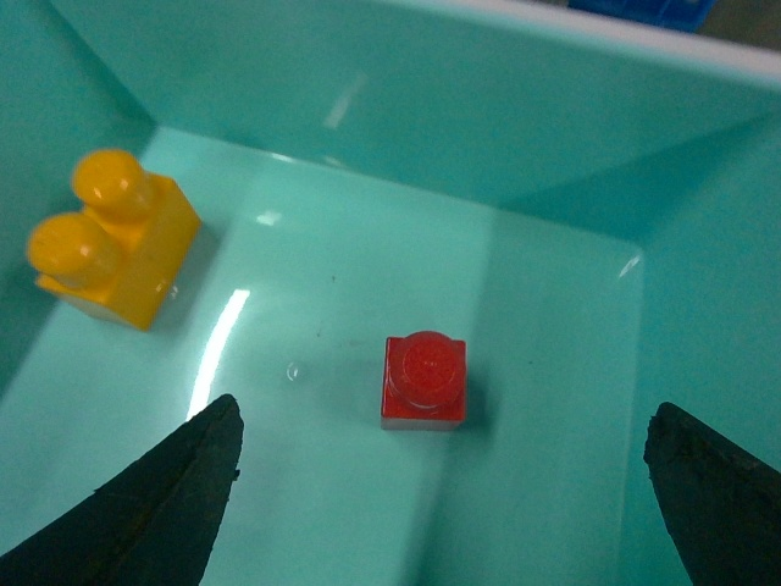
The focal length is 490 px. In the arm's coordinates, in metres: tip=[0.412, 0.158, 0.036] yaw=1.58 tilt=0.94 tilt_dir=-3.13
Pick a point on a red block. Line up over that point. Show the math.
Red block: at (424, 382)
Spot straight below the gripper: (417, 469)
Error right in the picture ≈ 0.000 m
Error up in the picture ≈ 0.021 m
Picture right, in the arm's axes = (cos(yaw), sin(yaw)) = (cos(1.58), sin(1.58)) = (-0.009, 1.000)
Picture up, in the arm's axes = (-sin(yaw), cos(yaw)) = (-1.000, -0.009)
Move = error right · picture right + error up · picture up = 0.000 · (-0.009, 1.000) + 0.021 · (-1.000, -0.009) = (-0.021, 0.000) m
New position = tip + move = (0.412, 0.158) + (-0.021, 0.000) = (0.391, 0.158) m
Distance to move = √((-0.021)² + 0.000²) = 0.021 m
Lined up before moving (within 0.02 m)? 0.021 ≥ 0.02, so no
